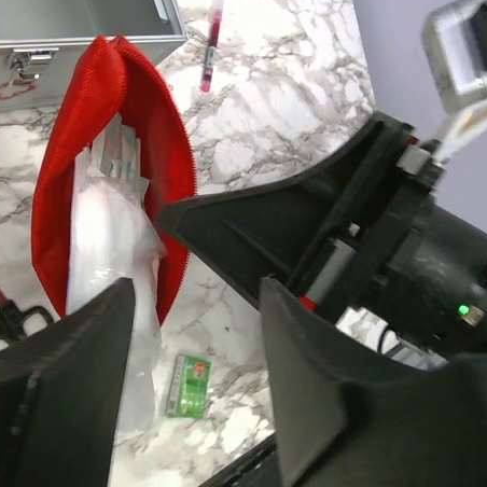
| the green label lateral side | left |
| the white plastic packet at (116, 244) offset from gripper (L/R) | left 42 mm |
